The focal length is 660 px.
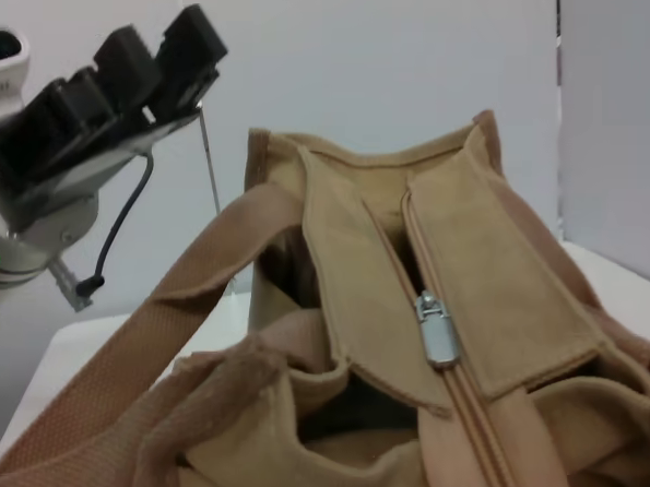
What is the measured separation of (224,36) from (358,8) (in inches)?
5.72

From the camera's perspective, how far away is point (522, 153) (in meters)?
0.80

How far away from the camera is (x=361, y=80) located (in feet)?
2.40

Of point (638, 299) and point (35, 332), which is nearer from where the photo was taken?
point (638, 299)

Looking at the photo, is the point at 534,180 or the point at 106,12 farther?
the point at 534,180

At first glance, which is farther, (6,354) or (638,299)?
(6,354)

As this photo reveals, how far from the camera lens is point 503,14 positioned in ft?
2.43

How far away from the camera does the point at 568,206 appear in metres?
0.82

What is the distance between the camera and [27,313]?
757mm

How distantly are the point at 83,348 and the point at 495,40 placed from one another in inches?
22.03

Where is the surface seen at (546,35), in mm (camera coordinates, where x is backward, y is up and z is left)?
(-759, 237, -252)

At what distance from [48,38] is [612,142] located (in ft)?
1.91

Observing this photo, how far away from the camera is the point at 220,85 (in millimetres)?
700

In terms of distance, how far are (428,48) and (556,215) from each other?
271 mm

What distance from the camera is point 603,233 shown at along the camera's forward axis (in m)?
0.76

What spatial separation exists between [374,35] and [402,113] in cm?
9.0

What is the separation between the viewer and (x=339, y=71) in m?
0.72

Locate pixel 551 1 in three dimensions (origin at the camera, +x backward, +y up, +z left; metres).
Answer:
(-0.748, 0.271, -0.253)

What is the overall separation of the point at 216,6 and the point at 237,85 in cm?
8.0

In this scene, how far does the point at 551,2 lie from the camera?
29.44 inches

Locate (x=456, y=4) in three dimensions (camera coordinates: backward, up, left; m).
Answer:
(-0.728, 0.260, -0.143)
